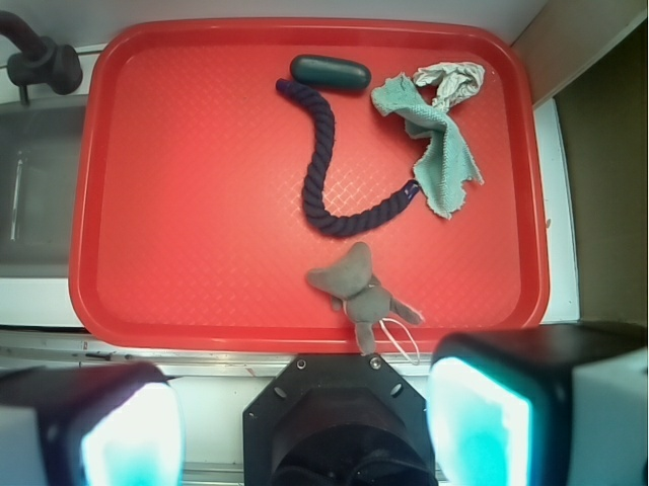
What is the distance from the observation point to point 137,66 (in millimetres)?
311

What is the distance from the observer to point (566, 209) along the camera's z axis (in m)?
0.31

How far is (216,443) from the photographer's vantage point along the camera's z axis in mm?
276

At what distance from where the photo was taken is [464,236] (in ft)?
0.96

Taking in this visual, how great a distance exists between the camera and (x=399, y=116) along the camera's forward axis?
1.000 feet

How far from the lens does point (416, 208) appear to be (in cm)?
29.4

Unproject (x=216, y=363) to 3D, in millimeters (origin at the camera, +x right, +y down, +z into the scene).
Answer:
(-78, 99, 283)

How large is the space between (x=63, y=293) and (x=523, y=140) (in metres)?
0.44

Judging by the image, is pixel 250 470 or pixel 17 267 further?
pixel 17 267

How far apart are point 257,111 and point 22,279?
268mm

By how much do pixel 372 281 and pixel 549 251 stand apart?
0.17 meters

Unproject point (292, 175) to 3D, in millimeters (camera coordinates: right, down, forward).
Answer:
(-14, -65, 298)

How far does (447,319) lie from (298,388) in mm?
138

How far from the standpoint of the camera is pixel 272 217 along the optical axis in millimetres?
293

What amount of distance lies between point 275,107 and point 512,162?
0.740 feet

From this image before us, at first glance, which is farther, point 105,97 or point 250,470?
point 105,97

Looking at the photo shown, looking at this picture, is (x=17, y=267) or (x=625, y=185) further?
(x=17, y=267)

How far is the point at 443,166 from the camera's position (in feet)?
0.89

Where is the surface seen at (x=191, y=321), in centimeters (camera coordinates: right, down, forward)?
(-9.9, 6.2, 28.2)

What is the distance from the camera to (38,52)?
26.6 cm

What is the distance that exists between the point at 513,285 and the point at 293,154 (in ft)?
0.75
